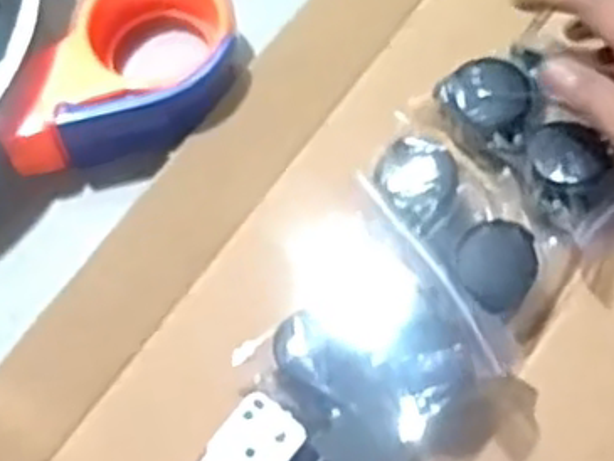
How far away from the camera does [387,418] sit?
19.42 inches

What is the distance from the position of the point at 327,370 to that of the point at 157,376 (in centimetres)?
9.2

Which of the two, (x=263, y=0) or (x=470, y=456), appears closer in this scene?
(x=470, y=456)

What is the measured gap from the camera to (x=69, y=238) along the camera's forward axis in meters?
0.553

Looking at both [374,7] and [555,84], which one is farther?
[374,7]

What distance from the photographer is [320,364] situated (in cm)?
49.9

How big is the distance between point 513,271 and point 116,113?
21.8 cm

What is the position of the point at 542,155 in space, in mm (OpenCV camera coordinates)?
(119, -38, 537)

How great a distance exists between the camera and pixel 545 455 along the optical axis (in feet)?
1.697

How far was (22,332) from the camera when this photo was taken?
0.535 metres

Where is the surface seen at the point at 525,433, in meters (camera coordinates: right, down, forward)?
(0.108, 0.101, 0.521)

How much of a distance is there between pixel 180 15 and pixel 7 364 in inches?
8.40

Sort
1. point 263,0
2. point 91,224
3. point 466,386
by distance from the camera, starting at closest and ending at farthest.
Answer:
point 466,386
point 91,224
point 263,0

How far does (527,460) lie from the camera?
0.516 metres

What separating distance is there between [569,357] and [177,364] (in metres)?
0.199

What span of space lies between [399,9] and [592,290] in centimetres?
19.2

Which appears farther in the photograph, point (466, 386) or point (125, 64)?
point (125, 64)

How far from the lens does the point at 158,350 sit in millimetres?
528

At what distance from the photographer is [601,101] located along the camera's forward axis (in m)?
0.500

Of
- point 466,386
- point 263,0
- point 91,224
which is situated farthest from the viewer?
point 263,0

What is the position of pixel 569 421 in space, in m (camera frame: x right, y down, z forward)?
(0.130, 0.095, 0.523)

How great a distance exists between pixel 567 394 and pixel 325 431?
0.126 meters

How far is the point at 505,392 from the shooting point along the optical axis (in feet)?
1.732
